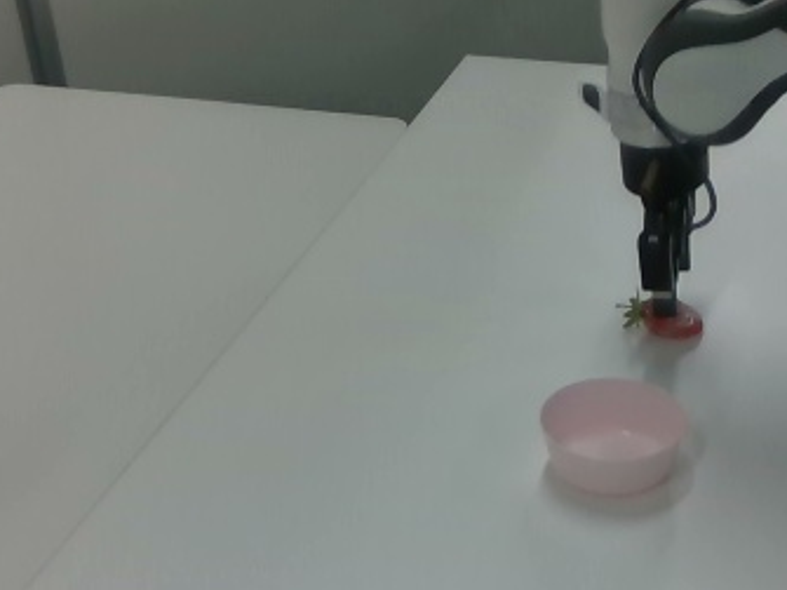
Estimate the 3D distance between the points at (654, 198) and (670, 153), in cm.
4.4
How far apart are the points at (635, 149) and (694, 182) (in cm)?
5.8
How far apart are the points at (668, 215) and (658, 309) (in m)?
0.095
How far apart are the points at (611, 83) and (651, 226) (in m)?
0.133
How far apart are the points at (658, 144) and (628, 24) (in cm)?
10.7
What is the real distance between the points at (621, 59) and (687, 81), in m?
0.141
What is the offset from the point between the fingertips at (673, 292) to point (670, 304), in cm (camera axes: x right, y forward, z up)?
-1.1, -4.4, -1.5
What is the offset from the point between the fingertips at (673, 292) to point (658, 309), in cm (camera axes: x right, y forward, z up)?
-2.1, -4.0, -1.9
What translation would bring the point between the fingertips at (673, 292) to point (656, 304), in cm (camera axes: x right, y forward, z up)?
-2.4, -4.2, -1.5
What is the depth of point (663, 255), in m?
1.229
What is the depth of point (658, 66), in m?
1.045
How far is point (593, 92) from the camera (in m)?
1.241
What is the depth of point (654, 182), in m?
1.220
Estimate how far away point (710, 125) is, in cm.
104.6
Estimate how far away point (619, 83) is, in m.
1.173
